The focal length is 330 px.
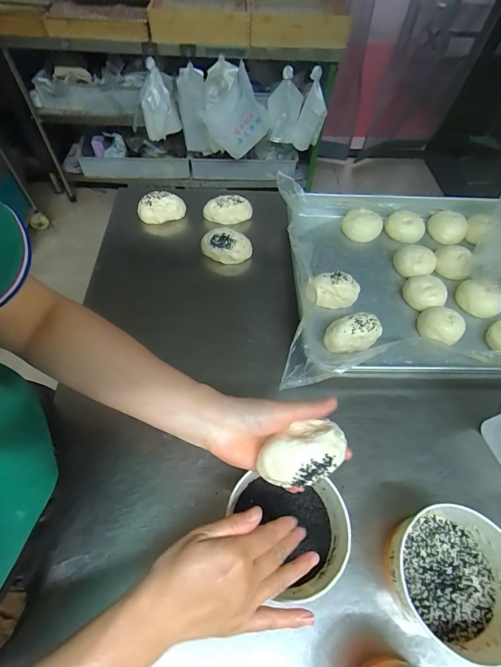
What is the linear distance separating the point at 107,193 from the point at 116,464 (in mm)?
2059

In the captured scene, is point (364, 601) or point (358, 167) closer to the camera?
point (364, 601)

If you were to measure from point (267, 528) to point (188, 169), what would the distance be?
6.355 feet

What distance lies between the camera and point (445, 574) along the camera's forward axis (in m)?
0.374

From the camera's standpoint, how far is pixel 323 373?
1.507 feet

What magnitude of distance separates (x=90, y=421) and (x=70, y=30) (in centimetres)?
176.0

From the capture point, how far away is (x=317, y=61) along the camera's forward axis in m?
1.400

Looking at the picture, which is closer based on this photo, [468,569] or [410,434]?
[468,569]

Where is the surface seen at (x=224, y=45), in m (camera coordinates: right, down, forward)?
(-0.108, -1.203, 1.394)

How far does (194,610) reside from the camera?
0.260 meters

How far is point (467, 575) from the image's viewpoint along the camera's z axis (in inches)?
14.69

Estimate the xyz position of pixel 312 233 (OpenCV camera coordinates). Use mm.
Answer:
(123, -200, 665)

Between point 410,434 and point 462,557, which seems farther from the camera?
point 410,434

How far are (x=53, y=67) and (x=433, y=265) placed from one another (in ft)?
6.167

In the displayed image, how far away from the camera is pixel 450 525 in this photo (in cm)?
39.8

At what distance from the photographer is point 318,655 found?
0.346 m

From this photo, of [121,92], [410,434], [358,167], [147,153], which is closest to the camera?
[410,434]

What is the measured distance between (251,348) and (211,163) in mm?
1663

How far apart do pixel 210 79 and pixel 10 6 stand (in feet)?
2.784

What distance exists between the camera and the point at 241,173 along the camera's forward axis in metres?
1.861

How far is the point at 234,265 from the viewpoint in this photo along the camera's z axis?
63.3cm

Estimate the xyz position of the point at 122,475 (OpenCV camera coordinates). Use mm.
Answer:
(-163, 181, 424)

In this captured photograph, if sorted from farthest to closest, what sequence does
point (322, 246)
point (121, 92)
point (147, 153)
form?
point (147, 153) → point (121, 92) → point (322, 246)
